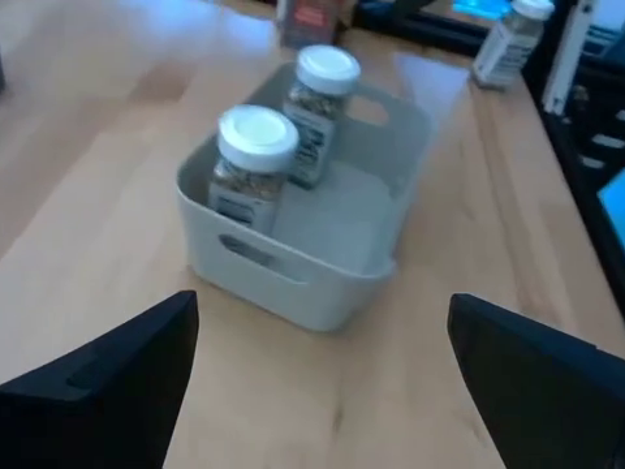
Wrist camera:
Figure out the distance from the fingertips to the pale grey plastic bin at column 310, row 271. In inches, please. 4.9 in
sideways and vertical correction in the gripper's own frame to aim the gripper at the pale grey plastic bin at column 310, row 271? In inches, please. right 0.4 in, down 1.6 in
